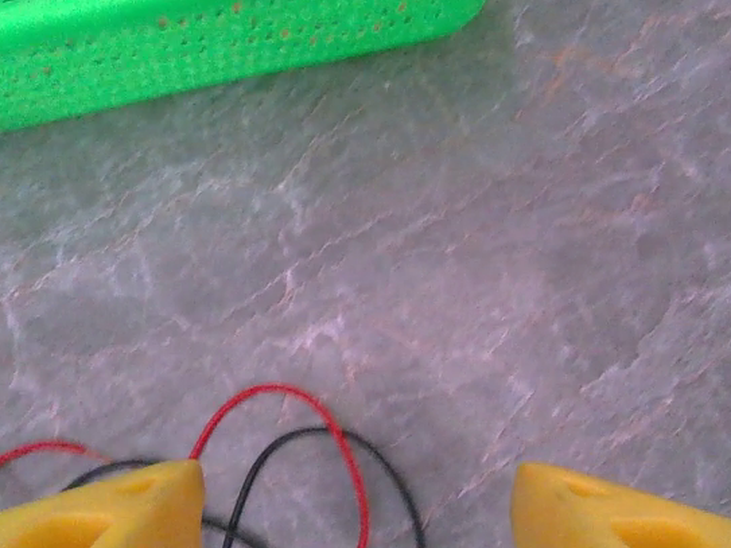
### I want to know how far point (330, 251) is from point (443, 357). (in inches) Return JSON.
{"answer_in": 2.8}

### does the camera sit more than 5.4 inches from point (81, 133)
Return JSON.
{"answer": true}

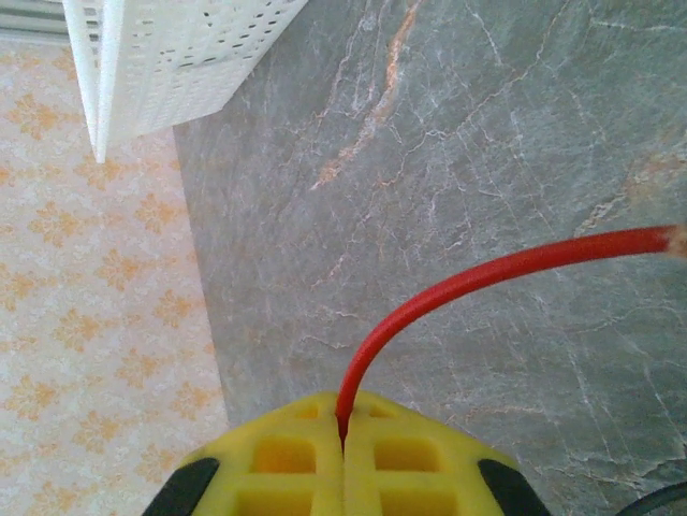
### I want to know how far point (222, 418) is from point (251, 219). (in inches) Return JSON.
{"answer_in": 16.7}

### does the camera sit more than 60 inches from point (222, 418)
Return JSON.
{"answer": false}

